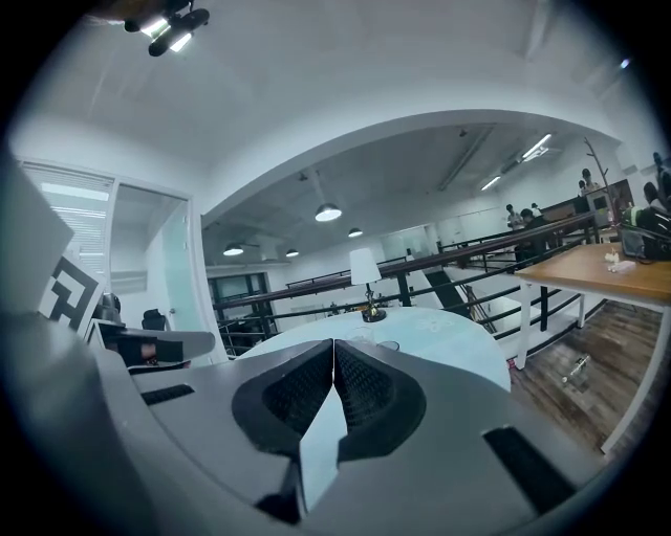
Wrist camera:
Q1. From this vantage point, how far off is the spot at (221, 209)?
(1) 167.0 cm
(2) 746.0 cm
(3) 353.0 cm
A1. (1)

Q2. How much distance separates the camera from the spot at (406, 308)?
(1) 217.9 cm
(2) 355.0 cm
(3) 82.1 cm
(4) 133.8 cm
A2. (3)

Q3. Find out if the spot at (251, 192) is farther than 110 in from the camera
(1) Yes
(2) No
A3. (2)

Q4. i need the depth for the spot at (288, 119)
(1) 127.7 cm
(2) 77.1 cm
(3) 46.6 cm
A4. (1)

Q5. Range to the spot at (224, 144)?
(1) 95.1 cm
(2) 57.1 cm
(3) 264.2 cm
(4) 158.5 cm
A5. (4)

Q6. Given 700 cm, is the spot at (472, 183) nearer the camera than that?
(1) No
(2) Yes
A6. (2)

